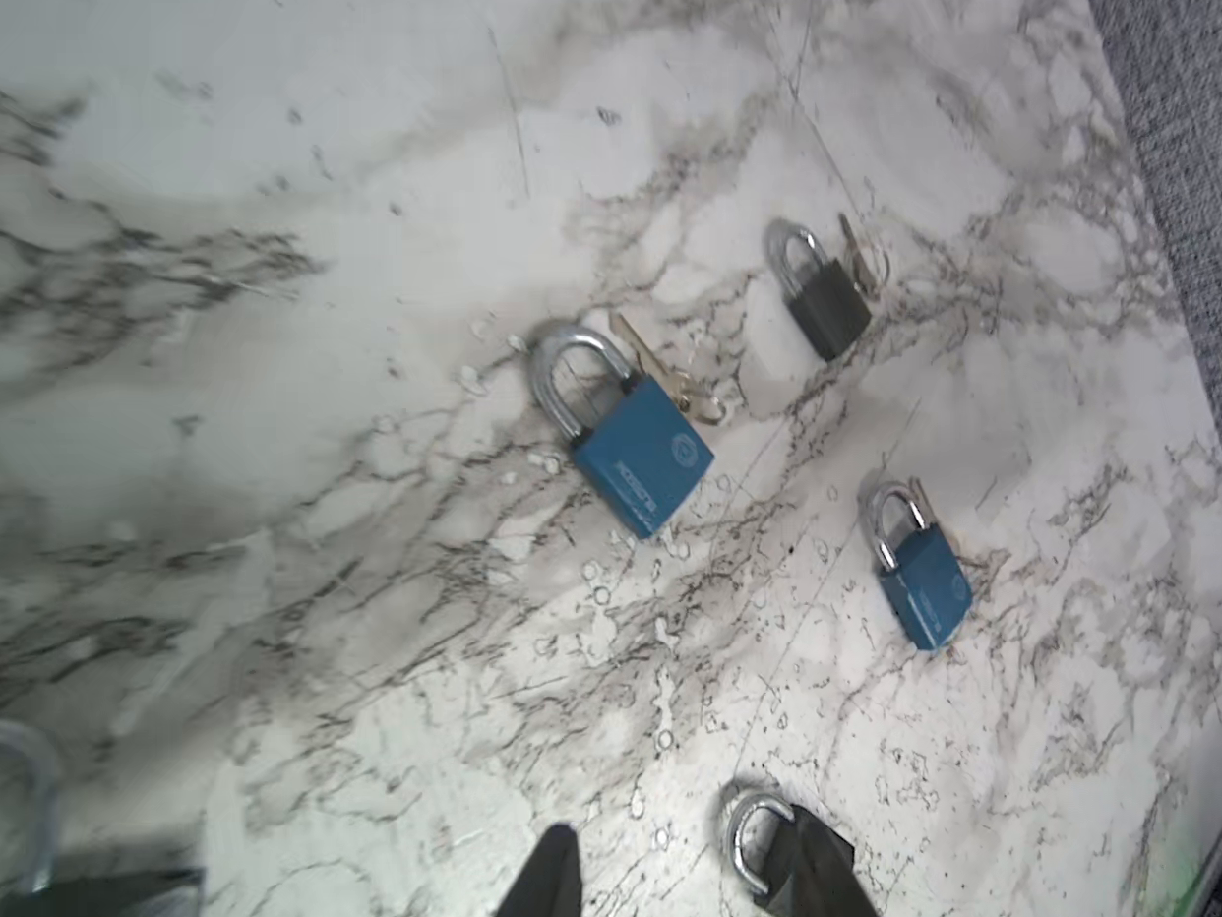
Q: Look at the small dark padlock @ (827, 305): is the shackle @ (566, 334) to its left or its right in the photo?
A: left
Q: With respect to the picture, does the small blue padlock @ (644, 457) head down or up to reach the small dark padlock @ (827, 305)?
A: up
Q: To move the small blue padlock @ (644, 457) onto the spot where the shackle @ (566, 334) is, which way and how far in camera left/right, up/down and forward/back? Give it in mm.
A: left 24 millimetres; up 35 millimetres; back 1 millimetre
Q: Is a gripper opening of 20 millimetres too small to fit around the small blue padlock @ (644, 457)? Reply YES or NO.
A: YES
